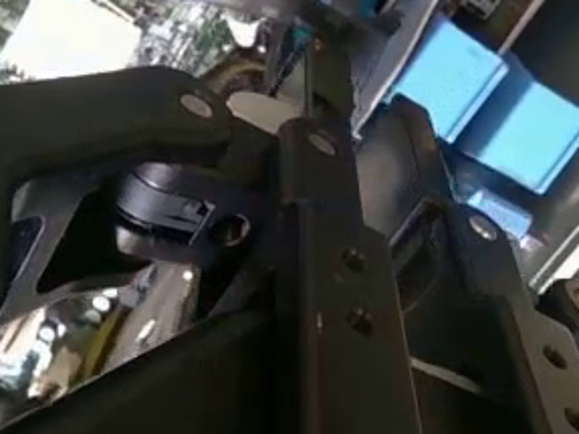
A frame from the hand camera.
Query: What depth does the camera see the surface at <285, 277> at? I need it in m. Roughly is fine.
Result: 0.09 metres
Query: Let me know the depth of the surface at <154, 180>. I need it in m. Roughly is fine.
Result: 0.10 metres
Query: what depth is the surface at <561, 332> at
I need it in m. Roughly is fine.
Result: 0.10 metres
Query: Does the surface at <243, 202> fall at a range of less than 0.05 metres from the camera?
Result: no
Query: Give the 3D distance separating the surface at <107, 204> and the surface at <469, 360>. I need it in m. Roughly is fine.
Result: 0.05 metres
Query: If you measured straight from the surface at <15, 194> to the surface at <154, 180> with a ruler, what would you get? I need it in m. Roughly is fine.
Result: 0.02 metres
